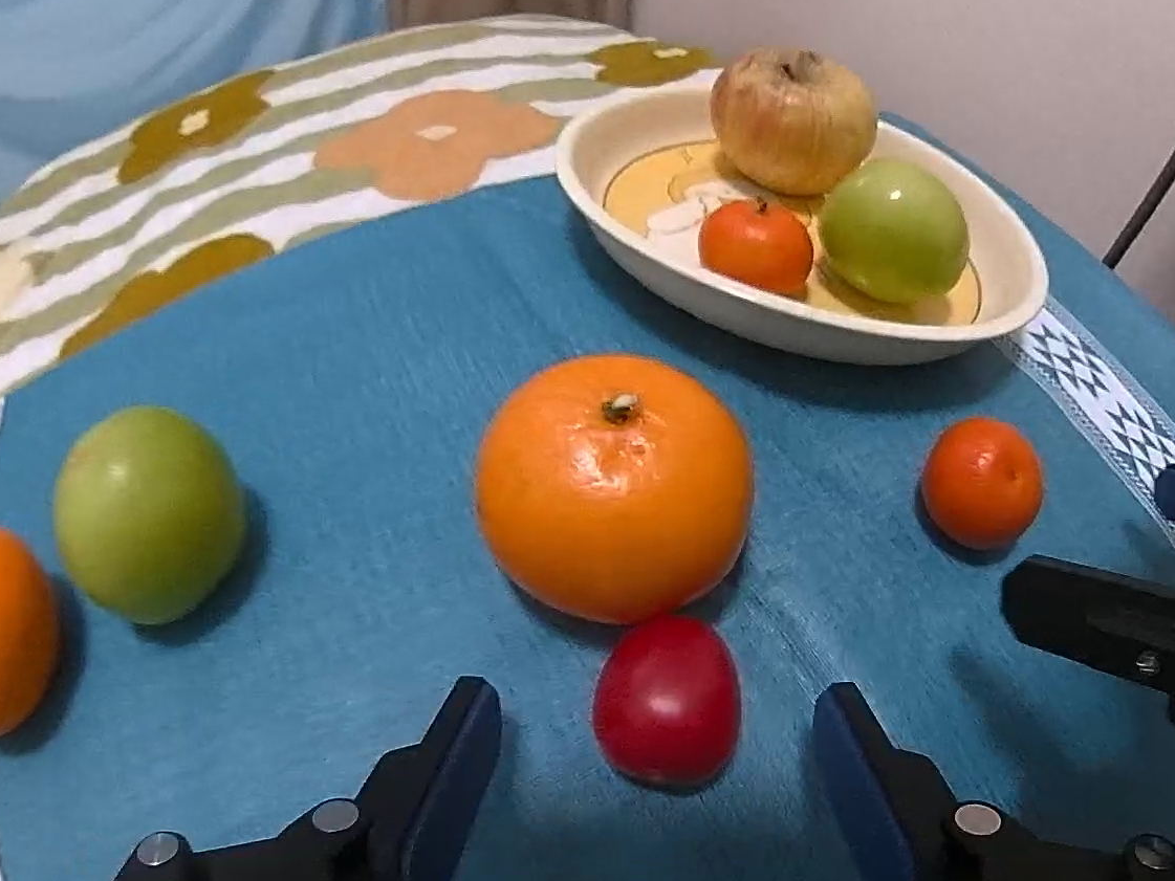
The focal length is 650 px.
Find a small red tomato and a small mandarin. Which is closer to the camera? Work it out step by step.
Small red tomato: at (667, 701), depth ≈ 11.5 cm
Small mandarin: at (981, 481), depth ≈ 15.2 cm
Comparison: 11.5 < 15.2
Answer: small red tomato
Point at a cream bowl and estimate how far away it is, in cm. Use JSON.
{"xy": [801, 332], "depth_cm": 17.2}
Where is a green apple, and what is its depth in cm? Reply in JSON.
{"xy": [146, 512], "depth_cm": 10.9}
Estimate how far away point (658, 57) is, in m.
0.794
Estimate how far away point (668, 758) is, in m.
0.113
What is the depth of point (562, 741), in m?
0.133
